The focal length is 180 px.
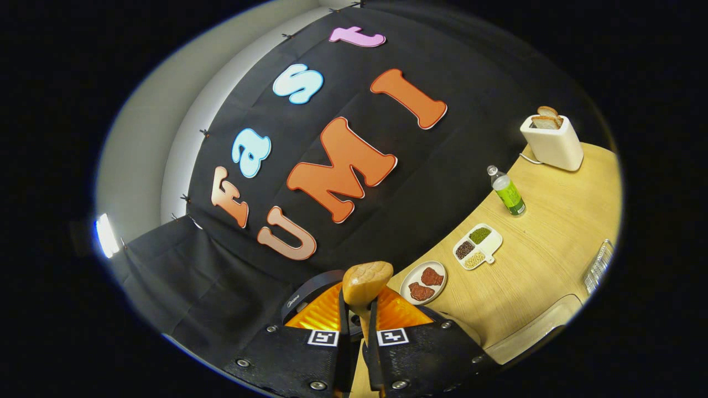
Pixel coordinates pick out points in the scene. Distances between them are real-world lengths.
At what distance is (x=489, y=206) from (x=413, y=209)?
12.48 inches

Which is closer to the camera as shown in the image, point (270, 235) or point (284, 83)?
point (284, 83)

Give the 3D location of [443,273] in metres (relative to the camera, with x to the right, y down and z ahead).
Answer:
(0.302, 0.275, 0.504)

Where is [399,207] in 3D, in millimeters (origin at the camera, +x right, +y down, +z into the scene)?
(171, 21, 678)

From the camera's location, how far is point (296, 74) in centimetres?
52.3

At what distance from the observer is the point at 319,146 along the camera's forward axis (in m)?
0.631

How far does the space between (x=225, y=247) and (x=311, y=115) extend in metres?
1.129

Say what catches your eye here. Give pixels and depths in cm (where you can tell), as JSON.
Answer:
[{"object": "white toaster", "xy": [553, 145]}, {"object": "green bottle", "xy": [508, 192]}, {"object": "clear container", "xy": [531, 337]}, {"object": "wire basket", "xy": [598, 266]}, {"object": "cooker lid", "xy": [307, 293], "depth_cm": 23.1}]

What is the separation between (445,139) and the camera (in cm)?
55.0

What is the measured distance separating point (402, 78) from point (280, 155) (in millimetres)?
602

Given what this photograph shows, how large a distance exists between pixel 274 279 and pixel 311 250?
1.861ft

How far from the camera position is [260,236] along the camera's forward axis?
0.854m

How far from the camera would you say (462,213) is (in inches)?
25.31

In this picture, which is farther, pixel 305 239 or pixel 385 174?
pixel 305 239

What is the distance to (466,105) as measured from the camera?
1.567 ft

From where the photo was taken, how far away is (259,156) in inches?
26.69

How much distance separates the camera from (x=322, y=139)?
0.618 m
